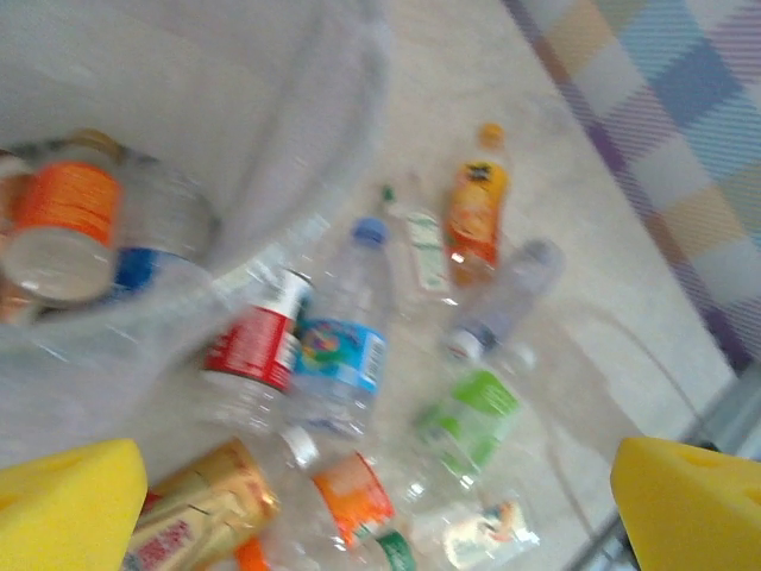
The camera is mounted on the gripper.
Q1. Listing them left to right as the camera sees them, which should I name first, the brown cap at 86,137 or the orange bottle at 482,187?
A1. the brown cap

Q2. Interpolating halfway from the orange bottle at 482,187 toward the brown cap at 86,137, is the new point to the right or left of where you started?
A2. left

